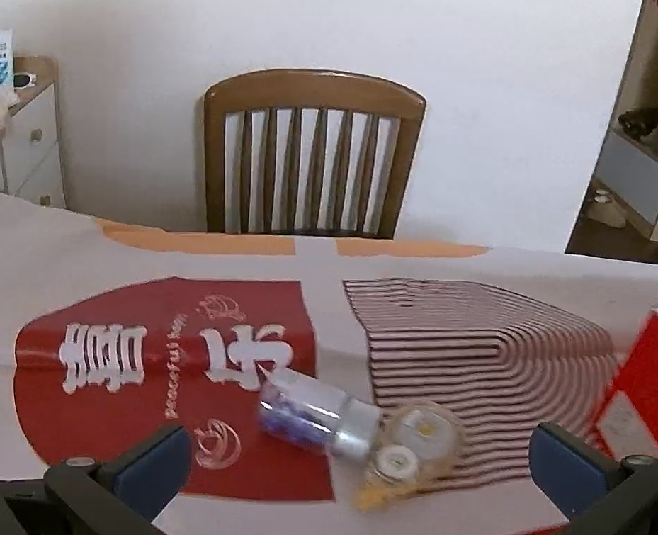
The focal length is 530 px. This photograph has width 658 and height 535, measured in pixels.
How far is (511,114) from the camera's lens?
1143 millimetres

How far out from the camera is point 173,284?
427 millimetres

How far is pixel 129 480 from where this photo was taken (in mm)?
97

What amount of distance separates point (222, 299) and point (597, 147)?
1.166 metres

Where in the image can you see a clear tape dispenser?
(411, 451)

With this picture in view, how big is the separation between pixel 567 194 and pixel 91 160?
3.815ft

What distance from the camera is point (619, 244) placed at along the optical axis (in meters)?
2.367

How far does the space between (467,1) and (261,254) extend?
2.686 feet

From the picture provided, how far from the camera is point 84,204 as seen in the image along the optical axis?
1107 mm

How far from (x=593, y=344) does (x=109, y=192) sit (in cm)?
102.4

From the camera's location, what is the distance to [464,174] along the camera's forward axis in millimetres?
1214

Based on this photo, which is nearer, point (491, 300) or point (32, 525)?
point (32, 525)

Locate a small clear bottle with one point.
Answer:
(315, 412)

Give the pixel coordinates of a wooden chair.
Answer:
(315,154)

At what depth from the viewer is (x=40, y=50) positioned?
0.907m

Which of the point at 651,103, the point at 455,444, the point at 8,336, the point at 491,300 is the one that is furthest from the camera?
the point at 651,103

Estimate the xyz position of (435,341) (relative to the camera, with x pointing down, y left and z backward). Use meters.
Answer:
(0.054, -0.078, -0.381)

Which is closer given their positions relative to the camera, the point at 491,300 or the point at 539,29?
the point at 491,300

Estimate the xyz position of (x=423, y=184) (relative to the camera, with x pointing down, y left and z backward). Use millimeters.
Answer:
(-194, -219, -1213)

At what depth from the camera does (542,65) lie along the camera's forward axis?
1083mm
